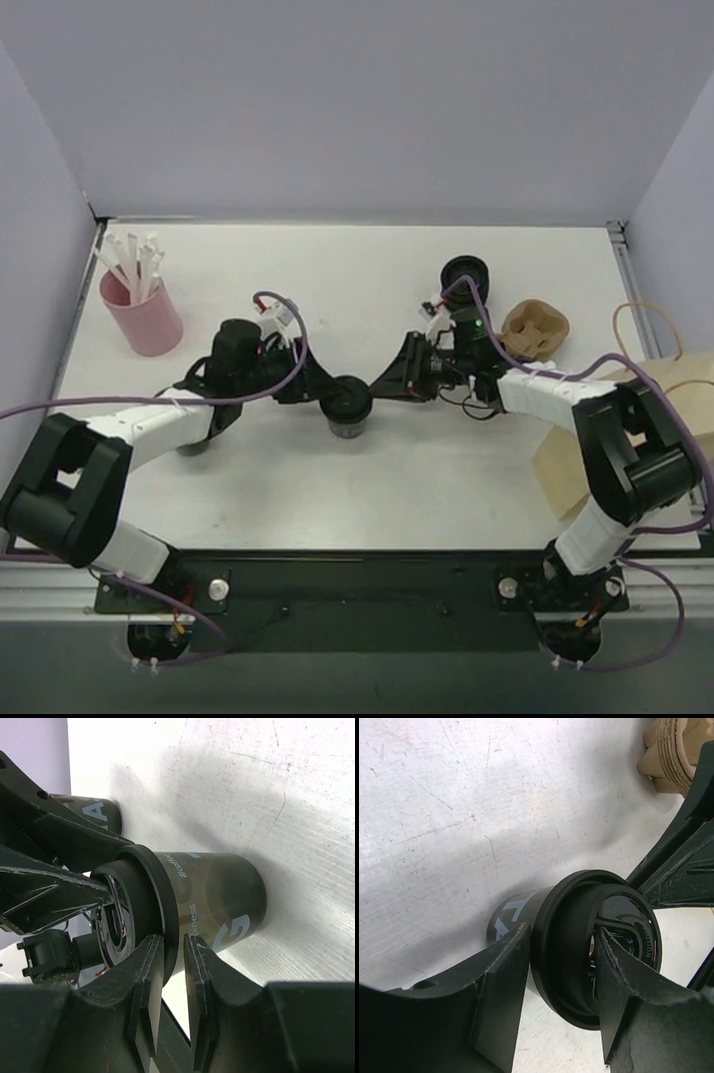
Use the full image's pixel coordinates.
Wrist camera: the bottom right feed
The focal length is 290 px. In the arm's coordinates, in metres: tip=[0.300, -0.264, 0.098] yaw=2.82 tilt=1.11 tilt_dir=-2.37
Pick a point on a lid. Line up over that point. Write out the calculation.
Lid: pixel (572, 962)
Where the gripper would land: (560, 932)
Error right in the picture ≈ -0.006 m (measured parallel to the ground, though from here the point appears right of the landing spot)
Error up in the picture ≈ -0.013 m
Picture right, in the arm's axes = (cos(yaw), sin(yaw)) = (cos(2.82), sin(2.82)) = (-0.949, 0.316)
Picture up, in the arm's axes = (-sin(yaw), cos(yaw)) = (-0.316, -0.949)
Move = error right × picture right + error up × picture up = -0.006 × (-0.949, 0.316) + (-0.013) × (-0.316, -0.949) = (0.010, 0.010) m
Target = tip + move = (0.300, -0.264) + (0.010, 0.010) = (0.310, -0.254) m
Distance to move = √(0.010² + 0.010²) = 0.014 m
Lined up already (within 0.02 m)? 0.014 < 0.02, so yes
